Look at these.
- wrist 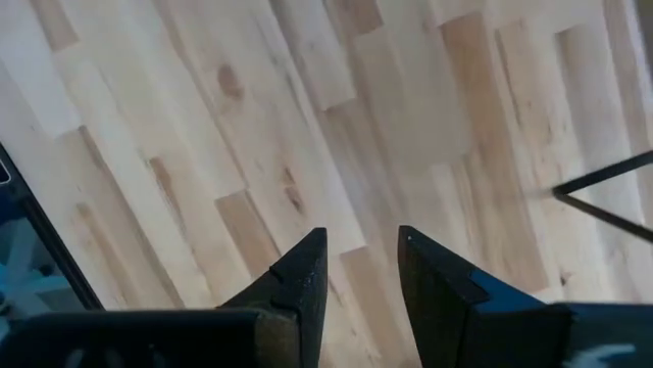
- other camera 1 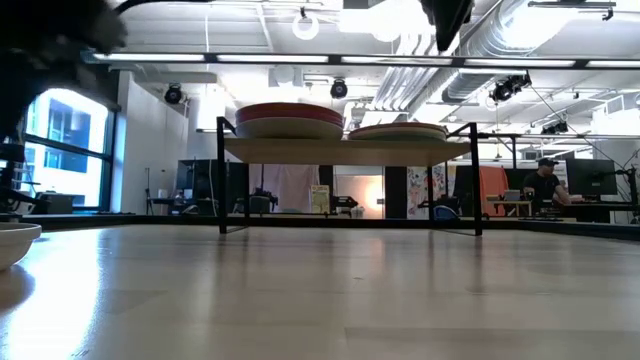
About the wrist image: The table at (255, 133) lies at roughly thirty-three centimetres from the camera.
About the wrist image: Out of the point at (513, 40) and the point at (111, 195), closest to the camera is the point at (513, 40).
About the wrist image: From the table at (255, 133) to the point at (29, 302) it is thirty-five centimetres.
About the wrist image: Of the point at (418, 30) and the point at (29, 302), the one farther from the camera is the point at (29, 302).
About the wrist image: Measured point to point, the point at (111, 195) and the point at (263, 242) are seventeen centimetres apart.
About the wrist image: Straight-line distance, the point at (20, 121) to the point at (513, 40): forty-nine centimetres.
